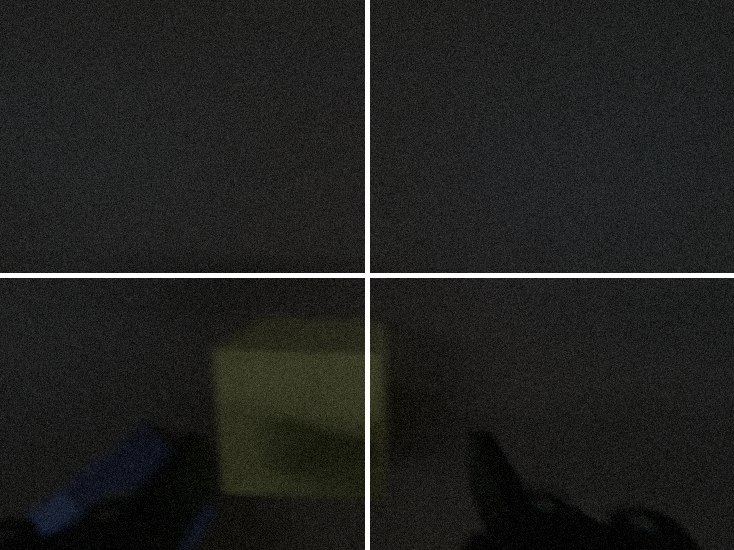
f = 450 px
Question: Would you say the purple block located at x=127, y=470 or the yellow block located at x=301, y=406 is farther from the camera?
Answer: the purple block

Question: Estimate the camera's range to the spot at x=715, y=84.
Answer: approximately 7.7in

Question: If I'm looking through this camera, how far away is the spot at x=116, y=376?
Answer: approximately 9.3in

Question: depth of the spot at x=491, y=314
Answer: approximately 8.4in

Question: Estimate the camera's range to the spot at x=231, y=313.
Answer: approximately 8.9in

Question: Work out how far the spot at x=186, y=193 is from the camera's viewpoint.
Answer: approximately 8.7in

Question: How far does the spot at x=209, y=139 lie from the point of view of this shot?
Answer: approximately 8.6in

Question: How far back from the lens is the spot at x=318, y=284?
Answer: approximately 8.7in

